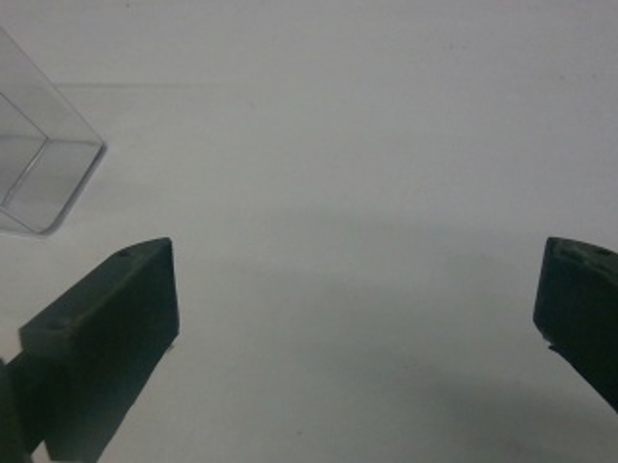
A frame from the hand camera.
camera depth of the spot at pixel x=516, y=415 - 0.119 m
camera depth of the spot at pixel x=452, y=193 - 0.163 m
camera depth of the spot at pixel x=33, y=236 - 0.205 m
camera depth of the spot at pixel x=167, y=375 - 0.151 m
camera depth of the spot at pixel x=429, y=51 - 0.207 m
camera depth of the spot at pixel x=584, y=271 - 0.078 m
